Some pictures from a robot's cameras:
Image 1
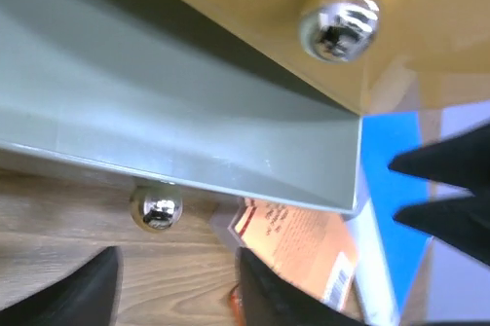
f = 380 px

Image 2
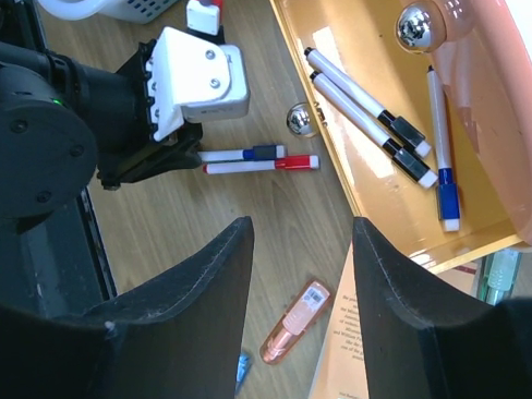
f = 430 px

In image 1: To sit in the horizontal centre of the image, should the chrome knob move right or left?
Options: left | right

right

